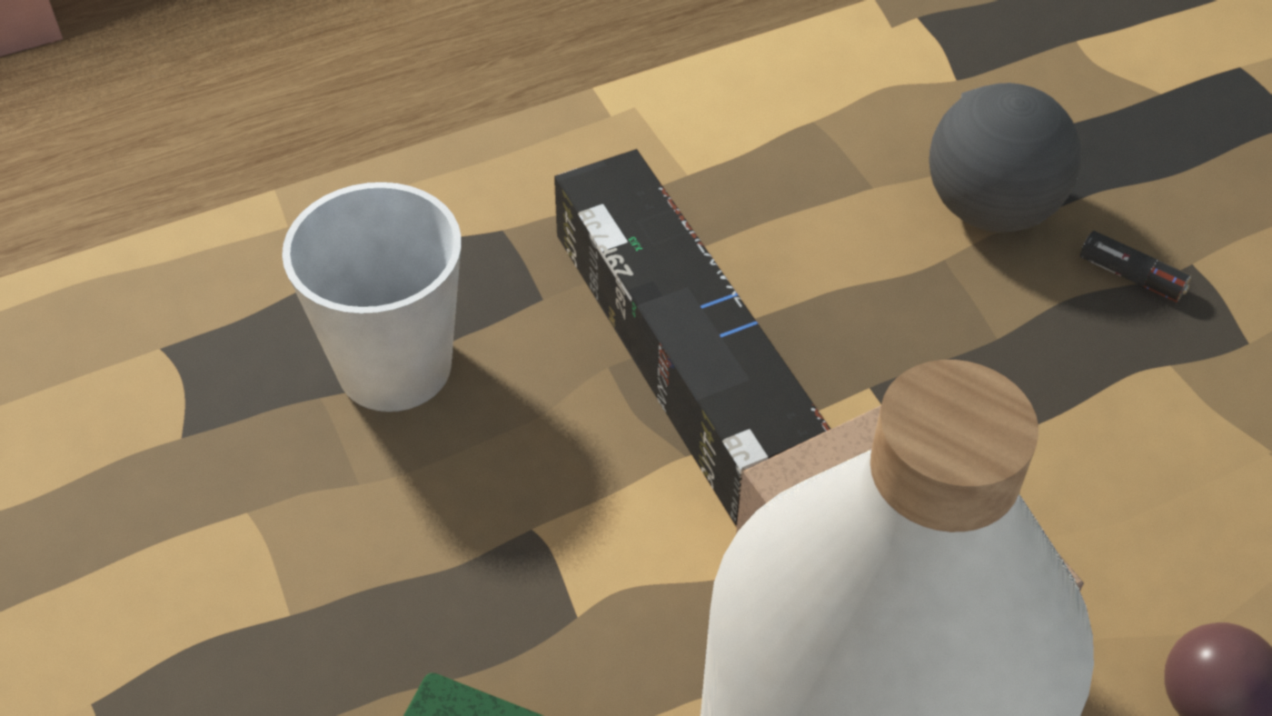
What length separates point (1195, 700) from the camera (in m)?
0.564

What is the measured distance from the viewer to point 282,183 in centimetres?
172.8

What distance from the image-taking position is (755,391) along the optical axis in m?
0.635

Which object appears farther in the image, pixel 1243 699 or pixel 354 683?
pixel 354 683

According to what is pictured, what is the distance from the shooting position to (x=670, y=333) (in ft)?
2.146

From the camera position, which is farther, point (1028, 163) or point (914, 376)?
point (1028, 163)

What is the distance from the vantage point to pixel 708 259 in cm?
68.1

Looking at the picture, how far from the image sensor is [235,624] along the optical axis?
61.3 centimetres

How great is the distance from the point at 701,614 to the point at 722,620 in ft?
0.894

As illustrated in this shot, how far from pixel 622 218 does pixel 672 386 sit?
0.290ft

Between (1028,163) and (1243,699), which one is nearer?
(1243,699)

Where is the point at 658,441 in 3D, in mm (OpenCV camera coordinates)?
(10, 36, 671)

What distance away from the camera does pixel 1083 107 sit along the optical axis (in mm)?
808

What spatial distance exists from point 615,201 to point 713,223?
2.73 inches

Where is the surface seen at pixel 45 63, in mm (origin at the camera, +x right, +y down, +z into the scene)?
(-714, -357, 1853)

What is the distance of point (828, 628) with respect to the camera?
0.319 meters

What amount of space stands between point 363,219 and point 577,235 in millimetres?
103
